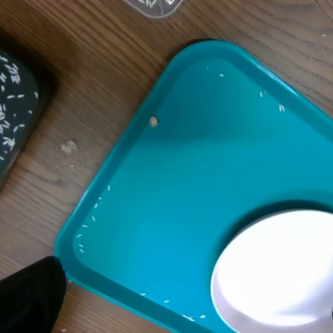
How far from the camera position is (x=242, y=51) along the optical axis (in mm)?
248

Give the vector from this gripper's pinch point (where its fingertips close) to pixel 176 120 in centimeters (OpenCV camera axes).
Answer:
(-0.3, -7.8, 19.4)

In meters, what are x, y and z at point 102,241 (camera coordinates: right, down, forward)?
(-0.070, 0.083, 0.345)

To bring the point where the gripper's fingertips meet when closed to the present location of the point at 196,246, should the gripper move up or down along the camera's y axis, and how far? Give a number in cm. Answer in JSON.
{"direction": "down", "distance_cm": 5.6}

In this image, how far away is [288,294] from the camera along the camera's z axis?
1.141 feet

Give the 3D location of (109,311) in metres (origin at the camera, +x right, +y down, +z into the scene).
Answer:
(-0.069, 0.179, 0.382)

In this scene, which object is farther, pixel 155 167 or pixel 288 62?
pixel 155 167

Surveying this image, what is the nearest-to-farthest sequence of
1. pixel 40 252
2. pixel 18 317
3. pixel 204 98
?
pixel 18 317, pixel 204 98, pixel 40 252

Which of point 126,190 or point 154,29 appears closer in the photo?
point 154,29

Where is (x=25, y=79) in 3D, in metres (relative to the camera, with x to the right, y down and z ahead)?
(-0.123, -0.076, 0.284)

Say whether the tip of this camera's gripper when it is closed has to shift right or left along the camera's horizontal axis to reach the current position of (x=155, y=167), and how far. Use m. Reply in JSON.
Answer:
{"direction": "left", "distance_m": 0.022}

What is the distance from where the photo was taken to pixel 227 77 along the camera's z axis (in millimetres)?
268

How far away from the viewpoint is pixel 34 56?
28.5 centimetres

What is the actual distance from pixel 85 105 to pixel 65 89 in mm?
22

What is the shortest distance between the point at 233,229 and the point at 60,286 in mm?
250

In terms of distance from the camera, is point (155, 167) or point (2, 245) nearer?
point (155, 167)

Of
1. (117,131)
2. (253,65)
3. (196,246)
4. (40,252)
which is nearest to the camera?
(253,65)

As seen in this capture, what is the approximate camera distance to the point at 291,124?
27.7cm

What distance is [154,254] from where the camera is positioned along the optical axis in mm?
345

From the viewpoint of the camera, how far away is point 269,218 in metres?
0.308

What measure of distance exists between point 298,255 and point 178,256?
13.7 cm

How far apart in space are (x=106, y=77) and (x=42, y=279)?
0.745 feet

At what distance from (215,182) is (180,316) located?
0.186m

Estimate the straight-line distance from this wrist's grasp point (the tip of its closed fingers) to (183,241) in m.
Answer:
0.245

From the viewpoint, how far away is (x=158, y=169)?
0.308m

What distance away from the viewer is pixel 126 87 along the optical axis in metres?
0.286

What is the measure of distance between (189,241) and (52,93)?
0.203 meters
